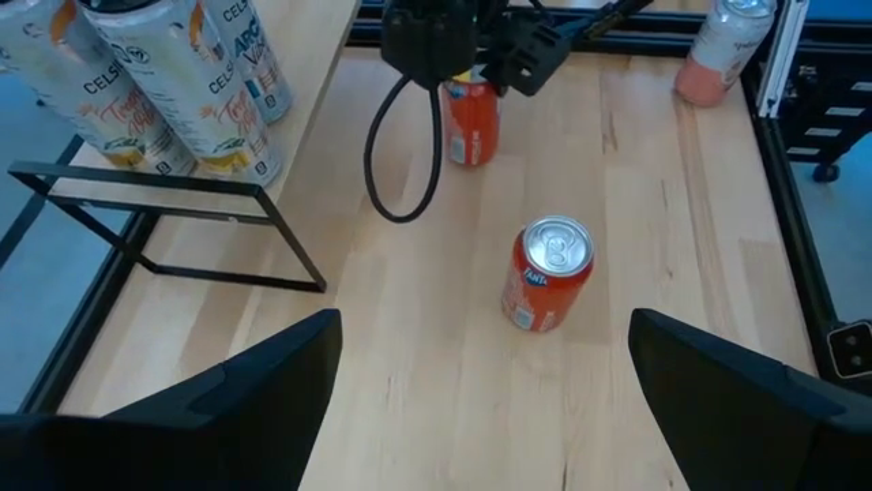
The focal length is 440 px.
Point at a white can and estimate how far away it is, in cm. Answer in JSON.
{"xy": [158, 33], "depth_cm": 22.8}
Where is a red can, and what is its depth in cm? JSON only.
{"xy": [470, 100], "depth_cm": 45.0}
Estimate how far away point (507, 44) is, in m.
0.362
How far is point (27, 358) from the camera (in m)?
1.344
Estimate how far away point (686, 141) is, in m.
0.546
